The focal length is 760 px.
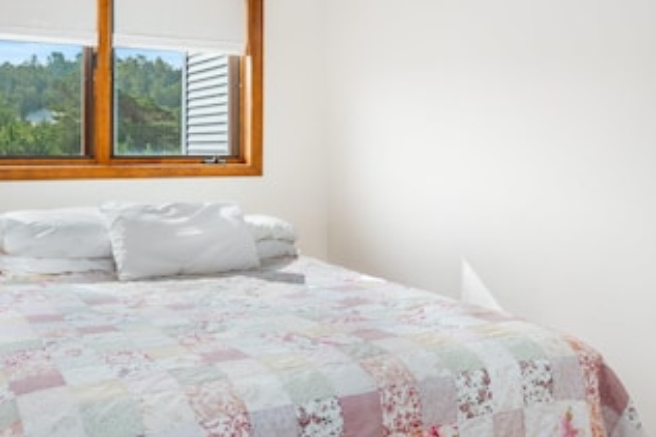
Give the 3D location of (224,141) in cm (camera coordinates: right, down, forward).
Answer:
(-58, -43, 418)

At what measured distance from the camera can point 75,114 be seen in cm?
372

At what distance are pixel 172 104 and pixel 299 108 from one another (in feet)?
2.36

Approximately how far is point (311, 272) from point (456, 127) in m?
0.95

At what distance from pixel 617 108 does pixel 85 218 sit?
2113mm

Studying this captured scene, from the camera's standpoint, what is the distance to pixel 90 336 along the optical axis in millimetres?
2084

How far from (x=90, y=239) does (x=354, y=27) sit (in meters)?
1.89

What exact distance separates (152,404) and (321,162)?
2867 mm

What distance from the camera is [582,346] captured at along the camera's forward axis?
84.6 inches

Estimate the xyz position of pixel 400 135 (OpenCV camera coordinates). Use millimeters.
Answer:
(358, -419, 3789)

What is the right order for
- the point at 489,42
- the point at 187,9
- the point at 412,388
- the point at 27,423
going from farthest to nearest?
1. the point at 187,9
2. the point at 489,42
3. the point at 412,388
4. the point at 27,423

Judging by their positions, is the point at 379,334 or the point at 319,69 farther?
the point at 319,69

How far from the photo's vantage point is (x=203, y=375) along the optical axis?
1.76 meters

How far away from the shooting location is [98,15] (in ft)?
12.0

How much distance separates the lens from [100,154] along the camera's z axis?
372 centimetres

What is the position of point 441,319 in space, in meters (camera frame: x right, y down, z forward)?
(0.33, 0.30, 2.28)

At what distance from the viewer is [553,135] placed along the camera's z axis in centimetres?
295

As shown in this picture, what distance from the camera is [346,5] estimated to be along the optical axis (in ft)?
13.6

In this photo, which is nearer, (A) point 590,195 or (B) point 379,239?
(A) point 590,195

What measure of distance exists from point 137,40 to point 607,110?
2295 millimetres

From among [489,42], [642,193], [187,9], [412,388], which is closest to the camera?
[412,388]

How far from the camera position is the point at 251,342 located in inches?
80.6

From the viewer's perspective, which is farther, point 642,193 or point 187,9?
point 187,9
